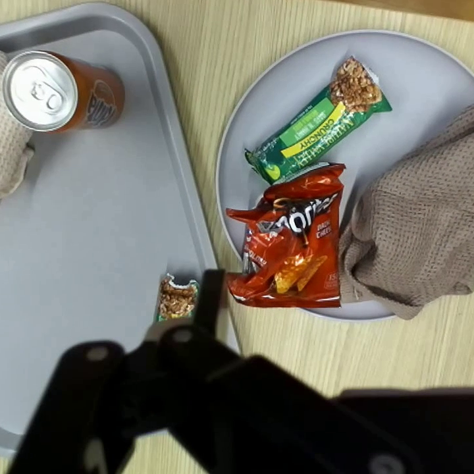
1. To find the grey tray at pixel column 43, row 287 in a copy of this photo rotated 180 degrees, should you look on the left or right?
right
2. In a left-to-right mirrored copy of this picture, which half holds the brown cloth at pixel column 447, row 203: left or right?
left
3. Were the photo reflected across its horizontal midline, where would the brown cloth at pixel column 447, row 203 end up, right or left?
right
